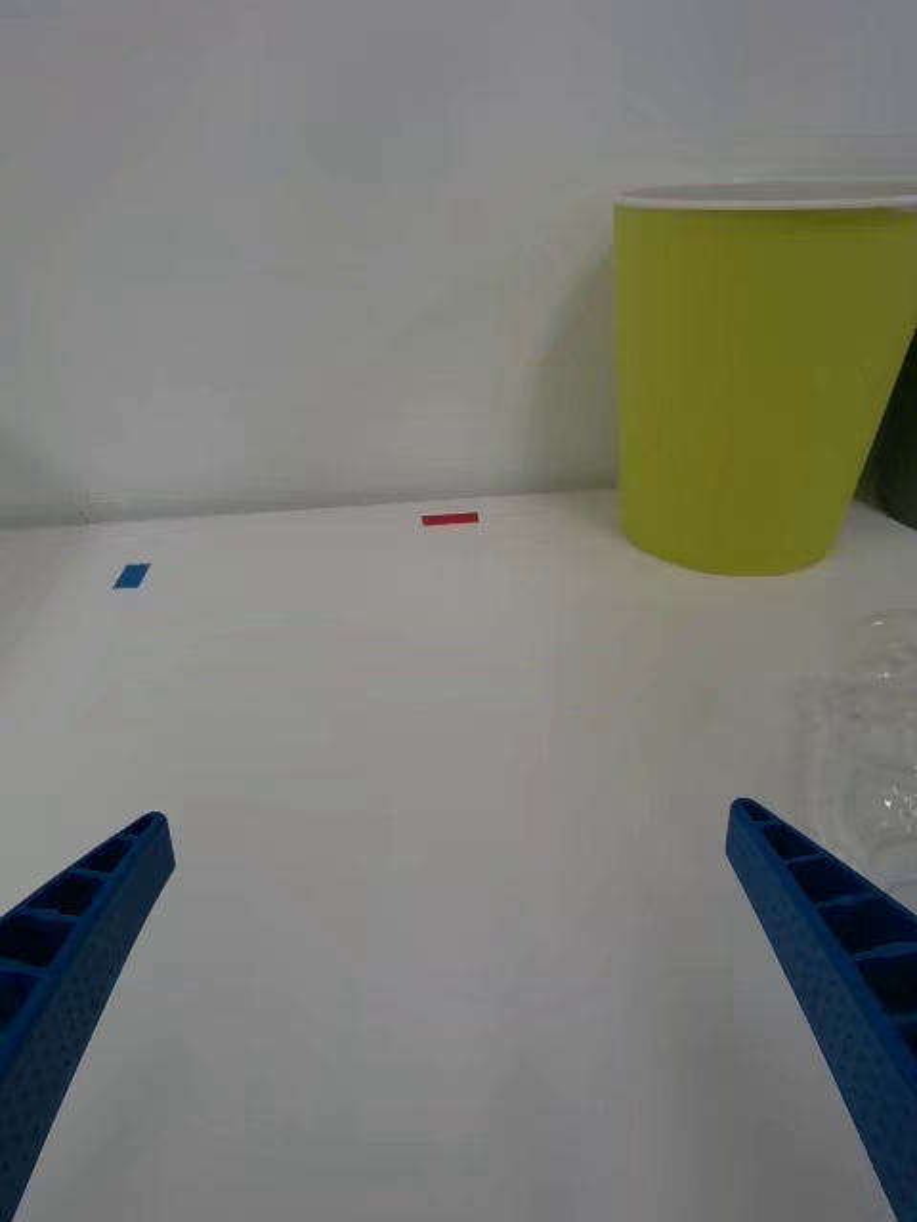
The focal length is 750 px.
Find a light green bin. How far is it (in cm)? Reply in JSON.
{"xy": [757, 373], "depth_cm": 43.5}
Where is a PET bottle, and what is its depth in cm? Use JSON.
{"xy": [870, 736], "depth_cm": 36.9}
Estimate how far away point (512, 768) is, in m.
0.363
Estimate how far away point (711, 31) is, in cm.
49.3
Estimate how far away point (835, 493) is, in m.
0.492
